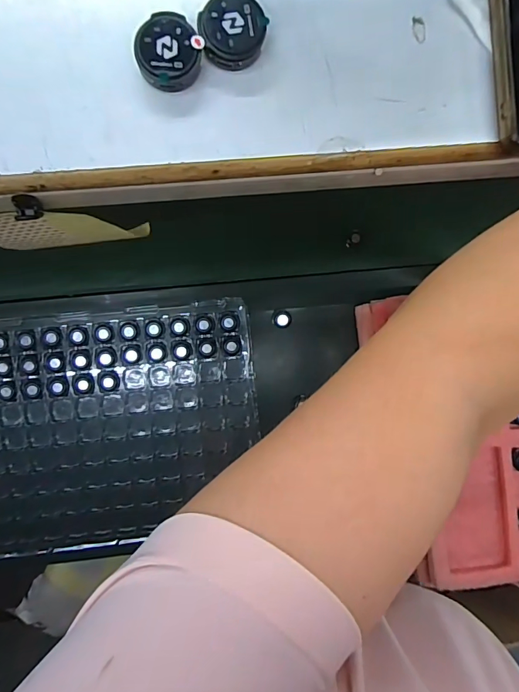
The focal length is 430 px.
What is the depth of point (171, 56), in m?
0.191
